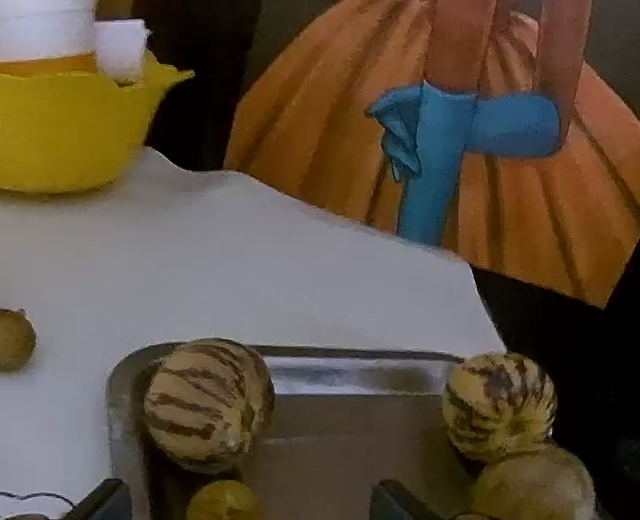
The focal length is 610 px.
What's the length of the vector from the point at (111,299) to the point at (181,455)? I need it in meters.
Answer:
~0.141 meters
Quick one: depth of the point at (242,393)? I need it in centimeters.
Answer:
~21.2 centimeters
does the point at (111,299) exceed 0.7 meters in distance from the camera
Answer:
no
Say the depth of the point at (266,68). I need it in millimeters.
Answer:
~738 millimeters
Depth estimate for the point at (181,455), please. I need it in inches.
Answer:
~8.0 inches
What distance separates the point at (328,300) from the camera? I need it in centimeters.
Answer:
~39.5 centimeters
